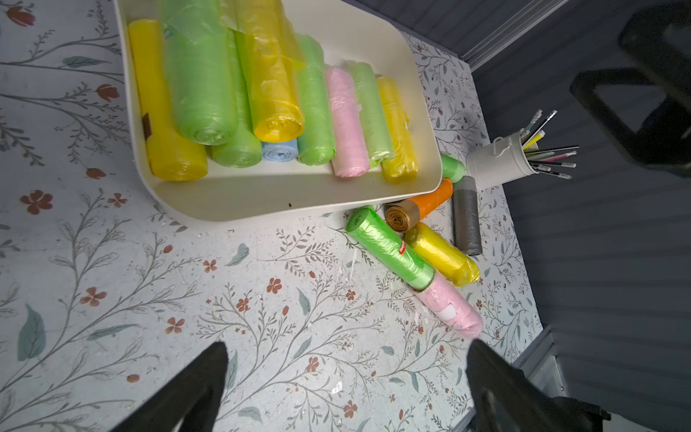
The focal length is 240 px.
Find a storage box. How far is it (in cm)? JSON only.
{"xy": [265, 189], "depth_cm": 28.5}
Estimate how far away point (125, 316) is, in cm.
20.0
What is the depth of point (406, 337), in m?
0.363
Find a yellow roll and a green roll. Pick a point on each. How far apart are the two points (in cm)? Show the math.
Yellow roll: pixel (176, 155), depth ~ 20.6 cm
Green roll: pixel (368, 228), depth ~ 31.4 cm
Gap in the image plane ~ 18.5 cm
Depth gap = 31.4 - 20.6 = 10.8 cm
Total distance = sqrt(gap in the image plane**2 + depth gap**2) = sqrt(18.5**2 + 10.8**2) = 21.4 cm
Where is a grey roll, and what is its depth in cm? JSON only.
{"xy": [466, 218], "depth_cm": 46.3}
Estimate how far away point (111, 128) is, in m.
0.220
